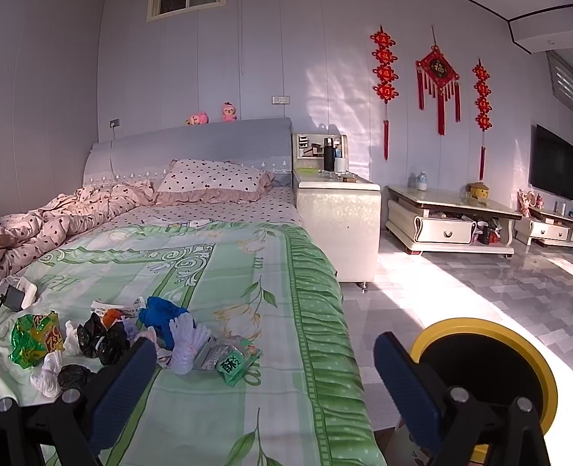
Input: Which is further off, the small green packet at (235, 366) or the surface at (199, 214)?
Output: The surface at (199, 214)
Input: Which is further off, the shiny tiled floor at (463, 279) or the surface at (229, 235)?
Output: The shiny tiled floor at (463, 279)
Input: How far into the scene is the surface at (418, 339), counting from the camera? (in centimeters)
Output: 34.9 centimeters
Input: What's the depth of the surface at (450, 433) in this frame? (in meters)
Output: 0.046 meters
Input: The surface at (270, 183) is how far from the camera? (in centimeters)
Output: 200.5 centimeters
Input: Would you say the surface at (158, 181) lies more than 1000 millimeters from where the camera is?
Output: Yes
